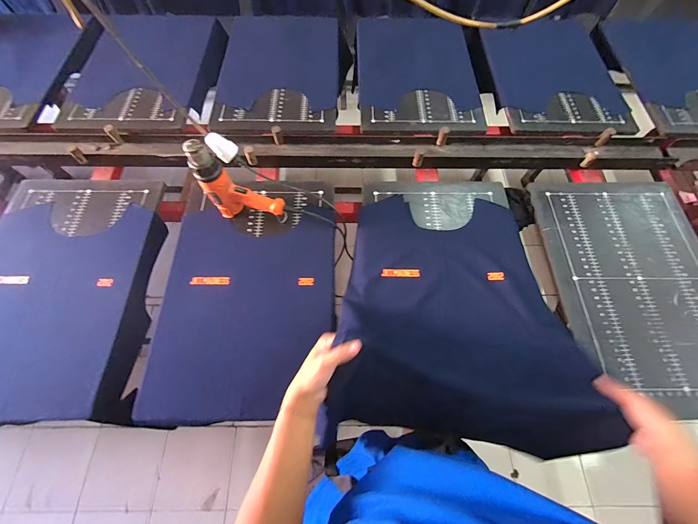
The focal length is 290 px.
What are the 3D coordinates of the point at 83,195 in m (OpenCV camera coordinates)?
(-0.752, -0.187, 0.831)

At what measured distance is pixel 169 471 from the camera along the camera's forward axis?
55.77 inches

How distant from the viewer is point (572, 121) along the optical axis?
3.203 ft

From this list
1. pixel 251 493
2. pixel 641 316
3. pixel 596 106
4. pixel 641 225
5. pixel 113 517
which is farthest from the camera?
pixel 113 517

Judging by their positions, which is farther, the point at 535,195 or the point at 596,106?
the point at 596,106

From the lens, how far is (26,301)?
73.4 cm

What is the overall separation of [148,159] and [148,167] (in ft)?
0.140

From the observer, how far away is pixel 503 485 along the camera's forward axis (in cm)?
33.4

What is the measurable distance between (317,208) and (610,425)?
2.497 feet

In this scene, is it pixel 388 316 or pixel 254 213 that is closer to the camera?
pixel 388 316

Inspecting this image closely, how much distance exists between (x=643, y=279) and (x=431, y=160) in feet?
2.073

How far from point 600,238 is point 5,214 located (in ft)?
5.365

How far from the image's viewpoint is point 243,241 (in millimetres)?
767

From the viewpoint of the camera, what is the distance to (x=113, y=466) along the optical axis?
1424 mm

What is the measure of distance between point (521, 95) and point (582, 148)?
1.492 ft

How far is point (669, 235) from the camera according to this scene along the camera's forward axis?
0.785 metres

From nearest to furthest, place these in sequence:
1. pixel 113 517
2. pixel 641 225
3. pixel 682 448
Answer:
pixel 682 448 → pixel 641 225 → pixel 113 517

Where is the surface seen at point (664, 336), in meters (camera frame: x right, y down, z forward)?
(0.733, 0.172, 0.682)

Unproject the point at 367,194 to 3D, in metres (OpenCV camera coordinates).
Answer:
(0.052, -0.191, 0.833)

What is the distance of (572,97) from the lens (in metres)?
1.024

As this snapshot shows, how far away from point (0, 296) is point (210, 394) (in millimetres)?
594

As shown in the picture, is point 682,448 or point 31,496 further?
point 31,496

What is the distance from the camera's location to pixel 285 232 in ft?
2.578
